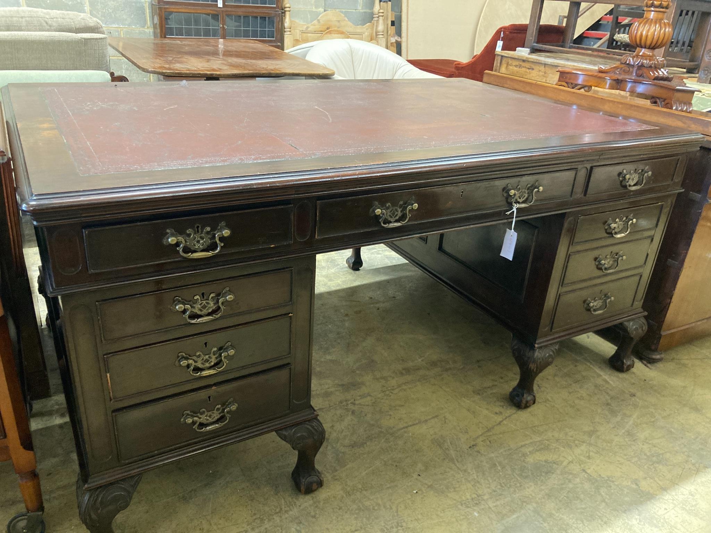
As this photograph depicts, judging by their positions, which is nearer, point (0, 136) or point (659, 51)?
point (0, 136)

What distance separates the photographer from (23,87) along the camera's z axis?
158cm

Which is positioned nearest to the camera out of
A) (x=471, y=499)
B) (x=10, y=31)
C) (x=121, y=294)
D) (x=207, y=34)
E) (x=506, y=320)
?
(x=121, y=294)

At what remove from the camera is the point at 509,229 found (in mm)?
1539

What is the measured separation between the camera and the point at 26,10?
3.39 meters

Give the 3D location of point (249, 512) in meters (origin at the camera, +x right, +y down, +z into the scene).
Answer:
(-0.26, 0.60, 1.39)

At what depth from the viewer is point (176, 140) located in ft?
3.92

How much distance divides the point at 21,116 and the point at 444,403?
1.41 meters

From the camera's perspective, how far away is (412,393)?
1856 millimetres

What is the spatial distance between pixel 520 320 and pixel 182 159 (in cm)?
117

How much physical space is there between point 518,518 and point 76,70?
2595 mm

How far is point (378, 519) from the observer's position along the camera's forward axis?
1390 millimetres

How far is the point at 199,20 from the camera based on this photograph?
4961mm

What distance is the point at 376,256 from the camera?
281 centimetres

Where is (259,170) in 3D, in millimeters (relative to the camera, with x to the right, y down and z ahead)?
(-180, -179, 1060)

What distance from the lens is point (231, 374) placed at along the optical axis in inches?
48.8

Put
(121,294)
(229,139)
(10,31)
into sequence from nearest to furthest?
(121,294) < (229,139) < (10,31)

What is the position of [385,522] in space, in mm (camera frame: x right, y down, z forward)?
(73, 625, 1386)

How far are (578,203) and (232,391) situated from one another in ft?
3.32

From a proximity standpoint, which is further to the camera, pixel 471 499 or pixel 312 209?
pixel 471 499

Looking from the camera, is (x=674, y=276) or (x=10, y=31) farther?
(x=10, y=31)

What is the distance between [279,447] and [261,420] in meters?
0.32

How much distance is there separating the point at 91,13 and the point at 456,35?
3.74 metres
